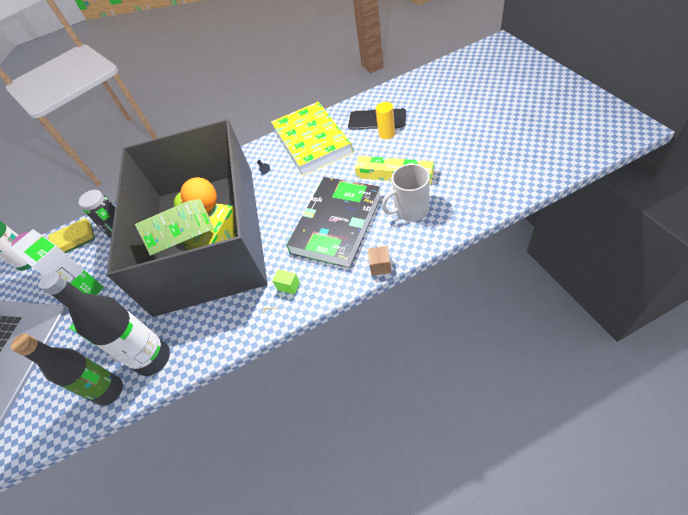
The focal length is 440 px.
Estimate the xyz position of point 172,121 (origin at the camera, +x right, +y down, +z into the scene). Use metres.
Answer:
(-0.994, -0.791, 2.520)

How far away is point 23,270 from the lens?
1.088 meters

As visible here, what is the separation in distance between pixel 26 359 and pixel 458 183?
1.027m

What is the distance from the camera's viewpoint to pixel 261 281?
932mm

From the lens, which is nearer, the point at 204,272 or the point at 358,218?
the point at 204,272

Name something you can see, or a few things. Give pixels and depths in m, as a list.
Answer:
- bottle (110,327): 0.725 m
- phone (370,121): 1.202 m
- block (286,281): 0.901 m
- box (54,261): 0.892 m

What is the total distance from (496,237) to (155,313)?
128.6 centimetres

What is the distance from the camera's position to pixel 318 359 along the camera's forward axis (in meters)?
1.534

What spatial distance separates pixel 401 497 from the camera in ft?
4.104

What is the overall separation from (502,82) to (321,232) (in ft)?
2.329

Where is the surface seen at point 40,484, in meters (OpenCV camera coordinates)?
(-1.000, 0.748, 1.433)

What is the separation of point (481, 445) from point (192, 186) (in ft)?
3.563

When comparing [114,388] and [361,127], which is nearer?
[114,388]

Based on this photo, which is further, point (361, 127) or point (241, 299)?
point (361, 127)

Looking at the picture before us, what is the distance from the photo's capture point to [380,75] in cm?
246.1

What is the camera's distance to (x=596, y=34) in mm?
1087

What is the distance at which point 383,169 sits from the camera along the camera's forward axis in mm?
1045

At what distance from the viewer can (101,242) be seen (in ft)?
3.624
